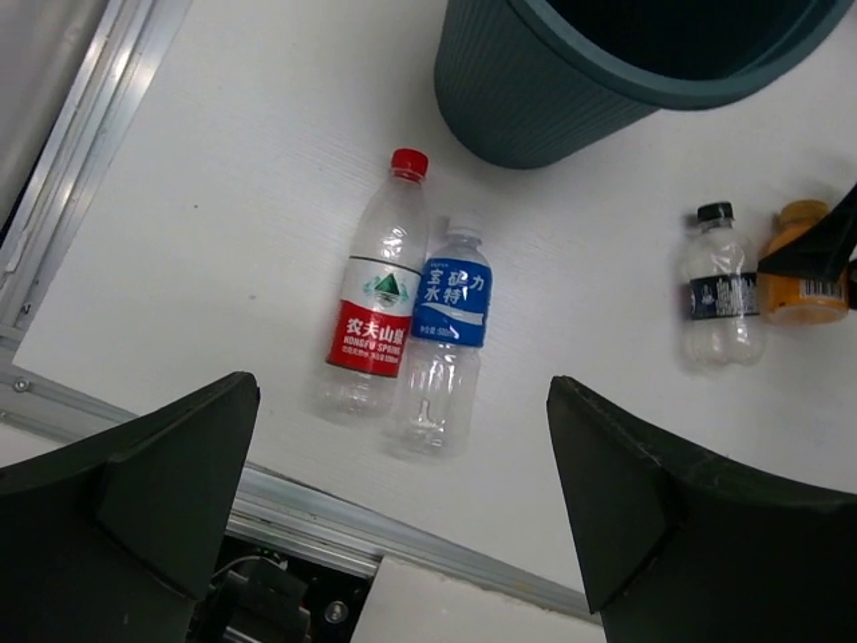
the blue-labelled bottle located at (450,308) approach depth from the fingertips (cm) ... 20.2
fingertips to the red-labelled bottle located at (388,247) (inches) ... 11.4
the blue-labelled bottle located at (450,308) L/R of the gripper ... right
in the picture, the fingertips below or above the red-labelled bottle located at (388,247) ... below
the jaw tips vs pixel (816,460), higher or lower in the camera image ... higher
